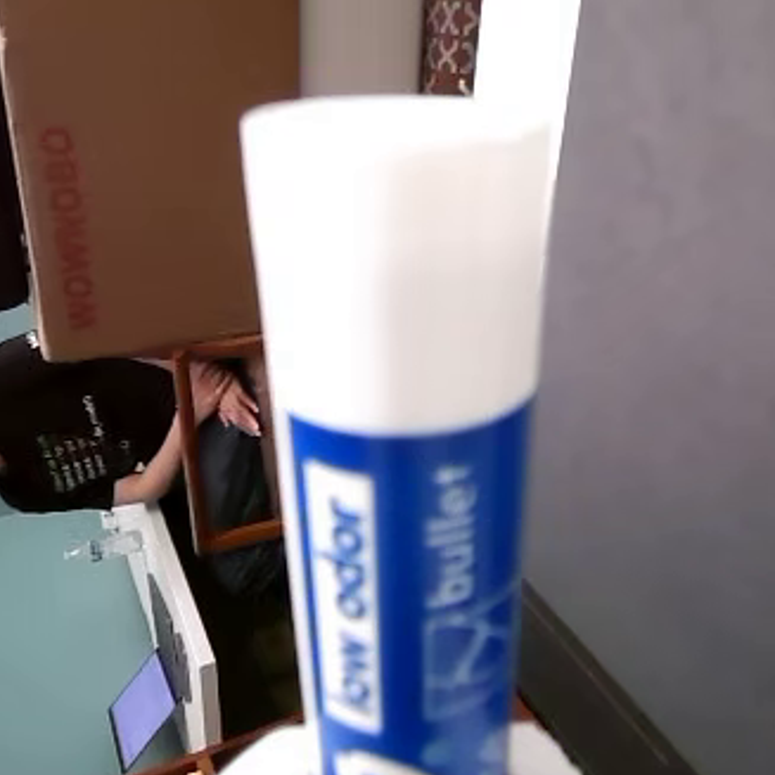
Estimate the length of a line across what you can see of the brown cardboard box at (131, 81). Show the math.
Physical size ≈ 21.3 cm
Endpoints: (3, 81), (297, 81)
Size in the image = 297 − 3 = 294 px
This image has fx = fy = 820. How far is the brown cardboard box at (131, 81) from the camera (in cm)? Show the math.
Distance from the camera = focal length × physical size / size in the image = 820 × 21.3 / 294 = 59.4 cm
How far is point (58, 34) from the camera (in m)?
0.590
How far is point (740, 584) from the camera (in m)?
0.302
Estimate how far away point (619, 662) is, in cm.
37.5
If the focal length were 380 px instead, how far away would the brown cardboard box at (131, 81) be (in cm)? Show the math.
Distance from the camera = focal length × physical size / size in the image = 380 × 21.3 / 294 = 27.5 cm
